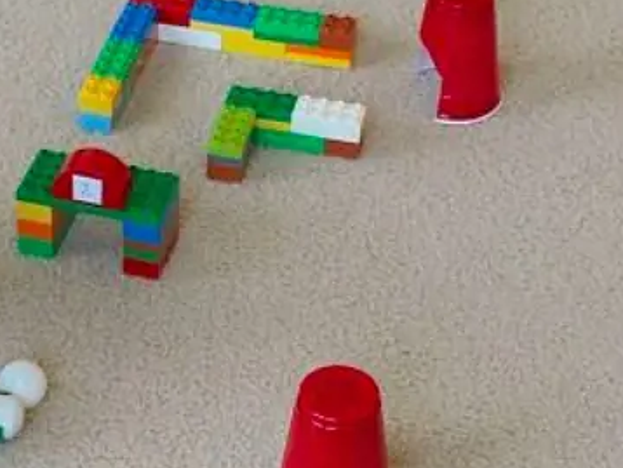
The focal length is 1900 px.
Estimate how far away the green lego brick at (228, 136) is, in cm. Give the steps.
Edges: (237, 106), (226, 160)
Physical size: about 4.5 cm
Apparent size = sqrt((237 - 226)^2 + (160 - 106)^2) = 55 px
Depth = focal length * physical size / apparent size = 1900 * 4.5 / 55 = 155.5 cm
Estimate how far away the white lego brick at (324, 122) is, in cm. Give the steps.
Edges: (290, 113), (363, 124)
Physical size: about 6.0 cm
Apparent size = sqrt((363 - 290)^2 + (124 - 113)^2) = 74 px
Depth = focal length * physical size / apparent size = 1900 * 6.0 / 74 = 154.1 cm
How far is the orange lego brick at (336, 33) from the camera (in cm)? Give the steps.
Edges: (341, 15), (336, 51)
Physical size: about 3.2 cm
Apparent size = sqrt((341 - 336)^2 + (51 - 15)^2) = 36 px
Depth = focal length * physical size / apparent size = 1900 * 3.2 / 36 = 168.9 cm
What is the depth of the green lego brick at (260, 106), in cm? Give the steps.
Edges: (225, 97), (294, 109)
Physical size: about 5.8 cm
Apparent size = sqrt((294 - 225)^2 + (109 - 97)^2) = 70 px
Depth = focal length * physical size / apparent size = 1900 * 5.8 / 70 = 157.4 cm
